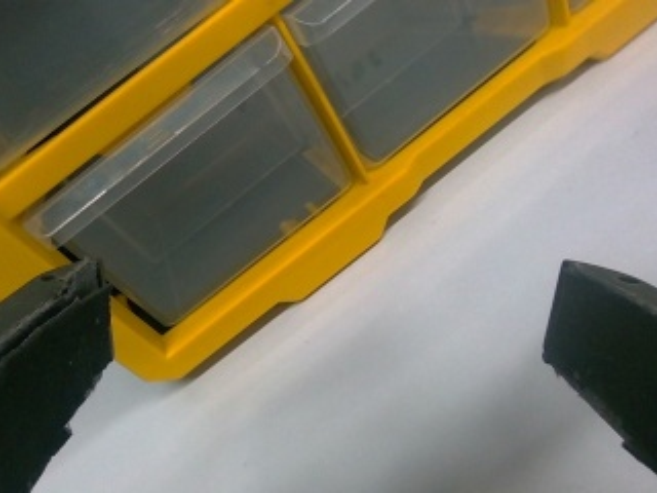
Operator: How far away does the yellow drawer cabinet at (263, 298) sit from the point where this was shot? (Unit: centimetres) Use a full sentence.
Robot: The estimated depth of the yellow drawer cabinet at (263, 298) from the camera is 20.6 centimetres.
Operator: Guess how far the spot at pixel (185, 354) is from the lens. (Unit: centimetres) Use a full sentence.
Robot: Measured from the camera, the spot at pixel (185, 354) is 20.1 centimetres away.
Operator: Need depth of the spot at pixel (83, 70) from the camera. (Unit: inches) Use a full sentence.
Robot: The range from the camera to the spot at pixel (83, 70) is 5.7 inches.
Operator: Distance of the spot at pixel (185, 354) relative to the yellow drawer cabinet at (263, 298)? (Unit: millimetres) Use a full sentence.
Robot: The estimated distance from the spot at pixel (185, 354) to the yellow drawer cabinet at (263, 298) is 44 millimetres.
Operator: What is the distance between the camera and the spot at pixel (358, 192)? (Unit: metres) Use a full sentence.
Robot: The spot at pixel (358, 192) has a depth from the camera of 0.211 metres.
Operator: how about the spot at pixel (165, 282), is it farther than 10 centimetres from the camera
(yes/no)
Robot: Yes
